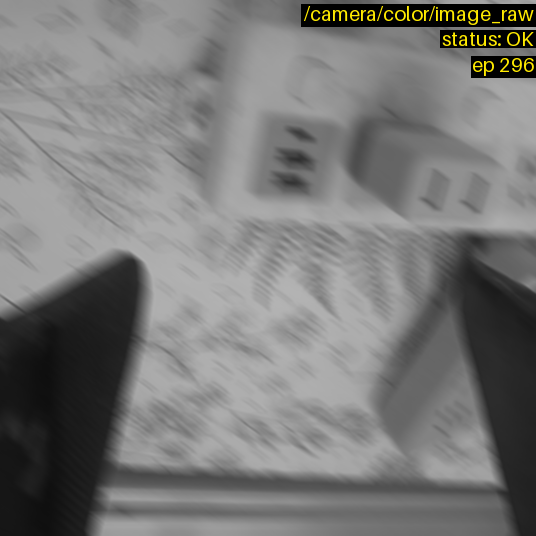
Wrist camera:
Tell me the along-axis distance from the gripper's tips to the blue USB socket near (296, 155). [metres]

0.079 meters

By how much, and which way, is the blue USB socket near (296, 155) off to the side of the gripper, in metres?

0.001 meters left

